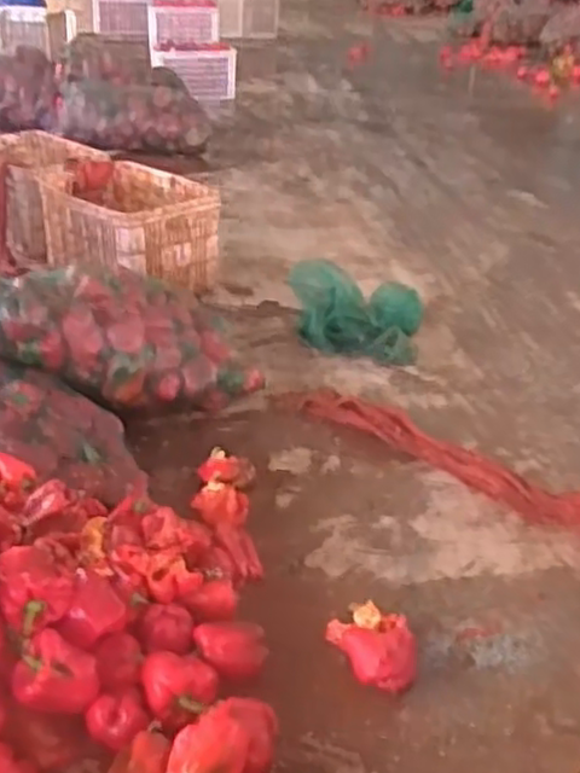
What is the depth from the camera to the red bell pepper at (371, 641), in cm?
126.4
